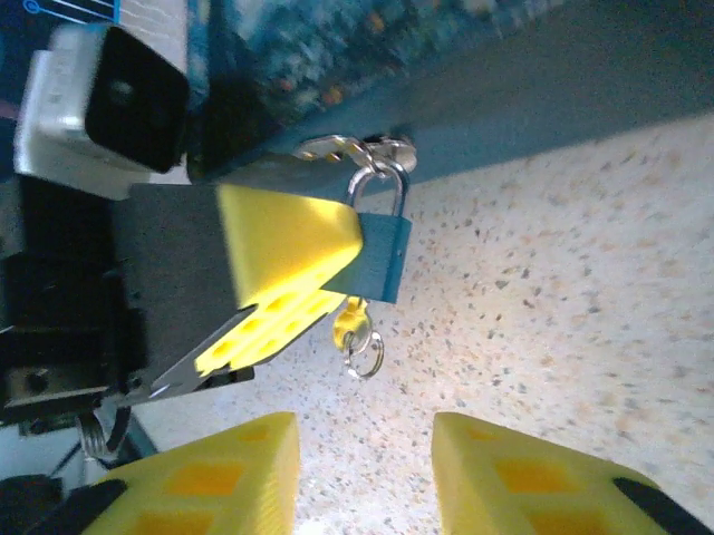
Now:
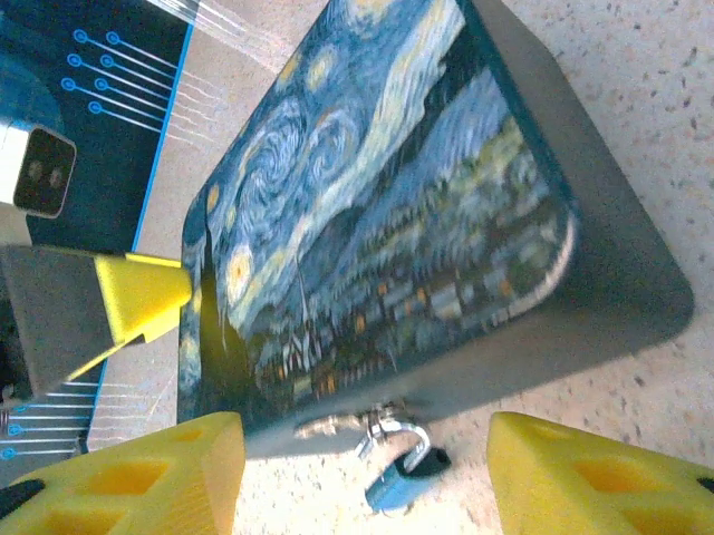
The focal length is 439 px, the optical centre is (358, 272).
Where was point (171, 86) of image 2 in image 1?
out of view
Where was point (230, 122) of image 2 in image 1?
out of view
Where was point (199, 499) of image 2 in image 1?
on the gripper
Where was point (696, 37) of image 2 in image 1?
out of view
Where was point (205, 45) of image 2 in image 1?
out of view
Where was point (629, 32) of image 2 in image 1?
out of view
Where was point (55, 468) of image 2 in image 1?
on the gripper
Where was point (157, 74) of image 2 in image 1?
out of view
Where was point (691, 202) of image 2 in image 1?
out of view
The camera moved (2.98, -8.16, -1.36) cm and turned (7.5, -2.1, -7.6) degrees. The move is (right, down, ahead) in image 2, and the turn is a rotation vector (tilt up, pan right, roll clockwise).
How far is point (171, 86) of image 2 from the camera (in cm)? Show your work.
In image 1: out of view, so can't triangulate
Estimated depth: about 73.1 cm
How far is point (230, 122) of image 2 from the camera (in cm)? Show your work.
In image 1: out of view, so can't triangulate
Estimated depth: about 43.8 cm
